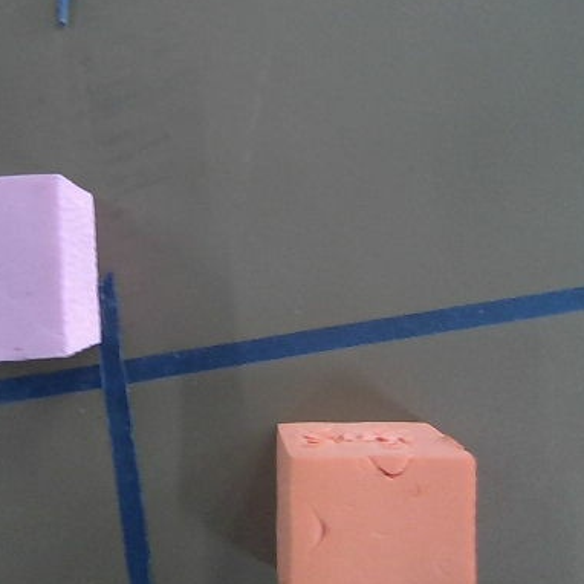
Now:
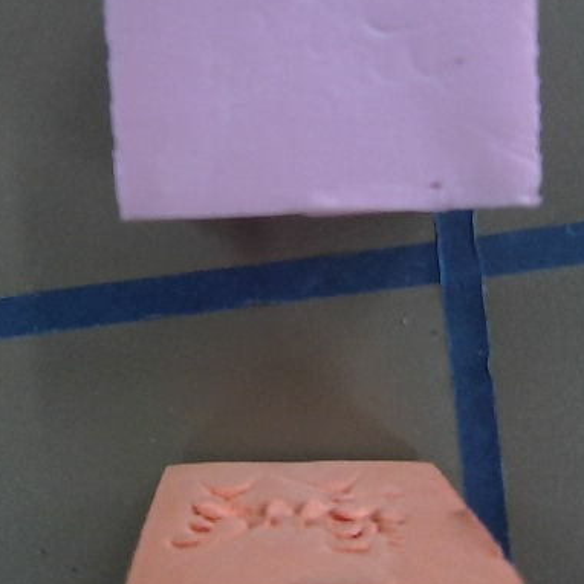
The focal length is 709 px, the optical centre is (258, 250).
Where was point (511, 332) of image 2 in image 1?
[145, 415]
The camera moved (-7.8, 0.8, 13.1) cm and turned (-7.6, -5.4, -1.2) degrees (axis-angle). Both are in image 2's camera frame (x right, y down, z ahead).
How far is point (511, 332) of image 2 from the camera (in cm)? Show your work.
In image 1: (145, 415)
Lens distortion: small
With the camera's turn undone = (145, 415) rotated by (7.6, 5.4, 1.2) degrees = (212, 315)
Shift in x = 212 - 511 = -299 px
Pixels from centre = 212 - 258 = -46 px
Depth = (focal length × move right - pixels from centre × move ahead) / shift = (709 × (-7.8) - (-46) × 13.1) / (-299) = (-5530.2 - (-602.6)) / (-299) = -4927.6 / (-299) = 16.5 cm
